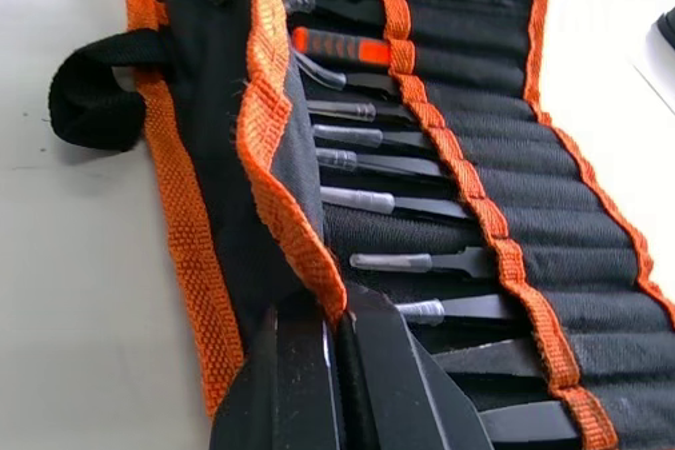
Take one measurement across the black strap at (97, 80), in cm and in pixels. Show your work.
Real size ~ 2.2 cm
Endpoints: (60, 65), (141, 98)
Size in the image = sqrt((141 - 60)**2 + (98 - 65)**2) = 87 px
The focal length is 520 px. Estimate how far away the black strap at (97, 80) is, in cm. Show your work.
Distance from the camera = focal length * real size / size in the image = 520 * 2.2 / 87 = 13.1 cm
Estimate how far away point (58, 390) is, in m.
0.103
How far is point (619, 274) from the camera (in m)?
0.164
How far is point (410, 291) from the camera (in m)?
0.139
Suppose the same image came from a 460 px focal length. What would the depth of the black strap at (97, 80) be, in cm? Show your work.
Distance from the camera = focal length * real size / size in the image = 460 * 2.2 / 87 = 11.6 cm
